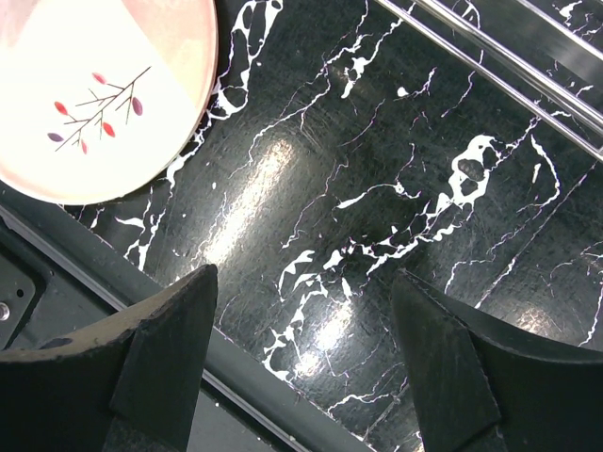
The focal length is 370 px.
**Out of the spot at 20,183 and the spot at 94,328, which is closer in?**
the spot at 94,328

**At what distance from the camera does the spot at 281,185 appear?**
23.9 cm

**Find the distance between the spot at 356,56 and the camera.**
22.5 cm

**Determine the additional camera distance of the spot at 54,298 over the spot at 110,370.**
20.4 cm

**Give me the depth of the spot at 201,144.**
24.7 cm

